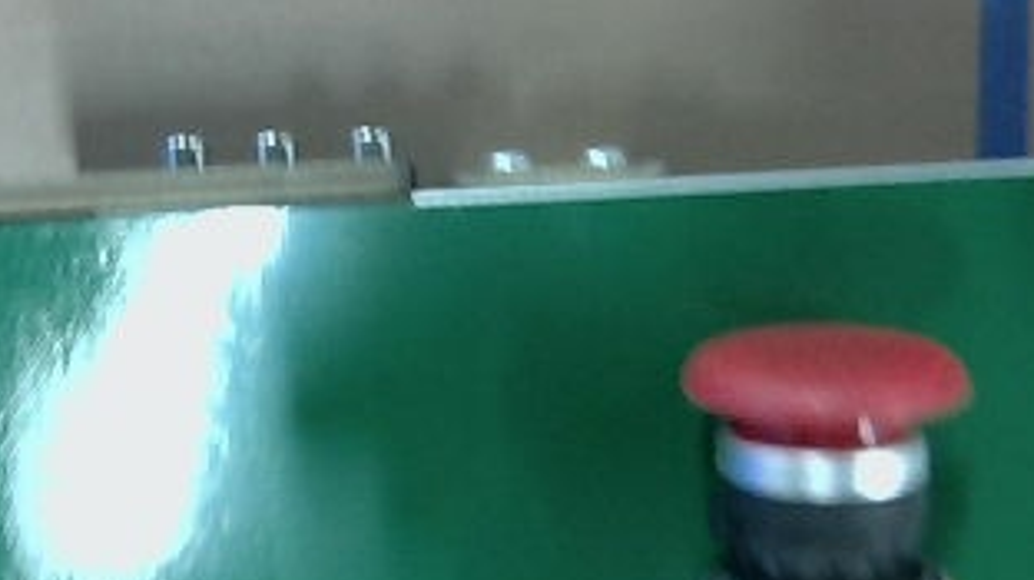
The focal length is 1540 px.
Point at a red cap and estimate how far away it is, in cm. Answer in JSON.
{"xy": [810, 386], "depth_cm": 22.4}
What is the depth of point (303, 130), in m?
0.299
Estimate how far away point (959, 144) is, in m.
0.302
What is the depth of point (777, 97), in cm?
30.0
